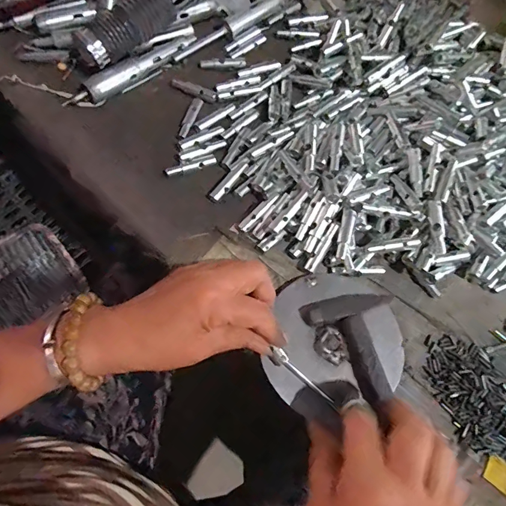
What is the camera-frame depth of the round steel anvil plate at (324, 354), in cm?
35.6
